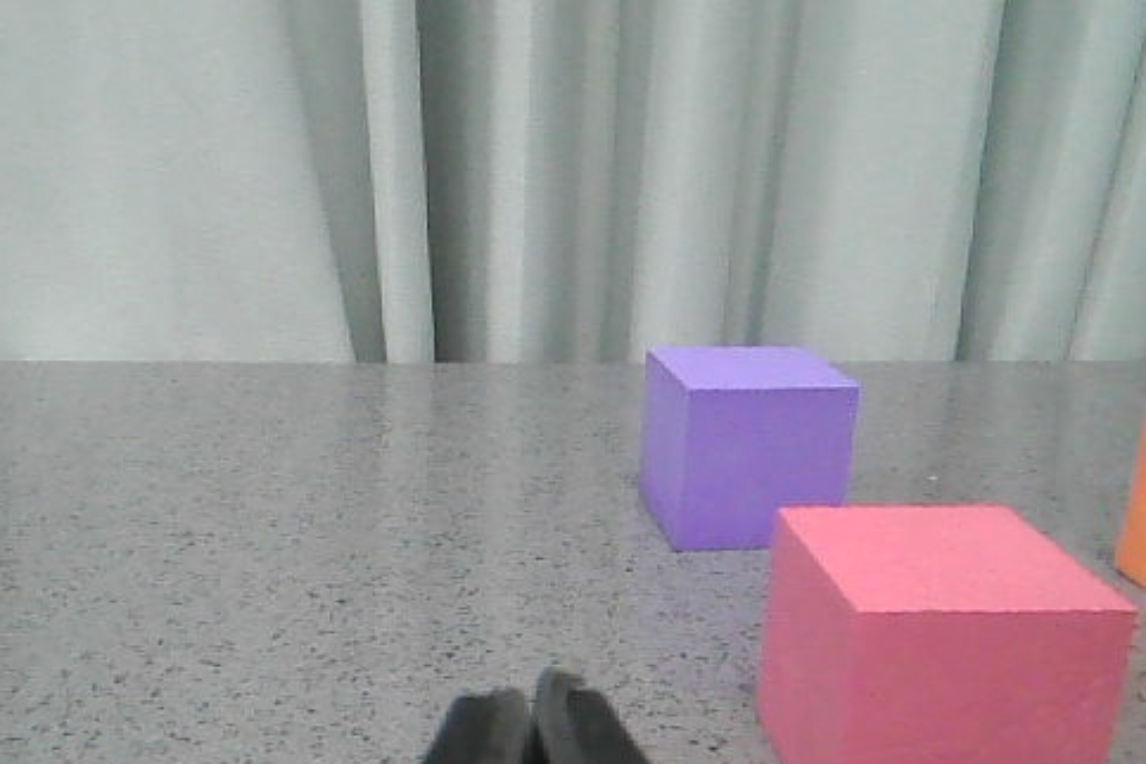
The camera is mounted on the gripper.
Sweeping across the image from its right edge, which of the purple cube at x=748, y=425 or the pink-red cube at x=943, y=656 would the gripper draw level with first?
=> the pink-red cube
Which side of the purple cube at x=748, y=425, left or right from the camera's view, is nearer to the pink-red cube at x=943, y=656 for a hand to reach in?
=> right
